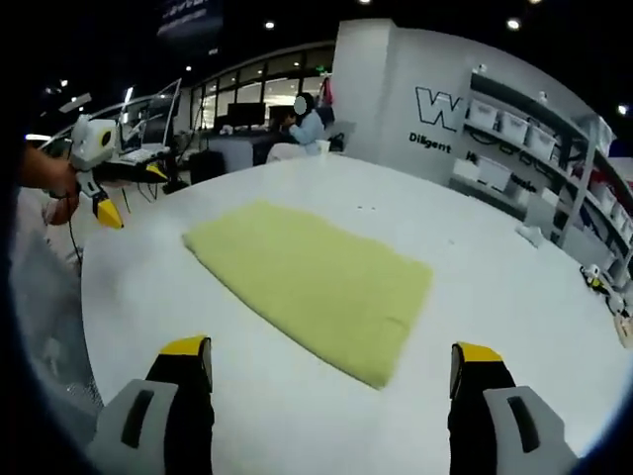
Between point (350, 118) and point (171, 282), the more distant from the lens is point (350, 118).
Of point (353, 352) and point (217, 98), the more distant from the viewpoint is point (217, 98).
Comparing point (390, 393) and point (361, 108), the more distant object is point (361, 108).
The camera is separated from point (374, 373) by 17.2cm.
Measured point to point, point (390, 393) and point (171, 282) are 30.0cm apart.
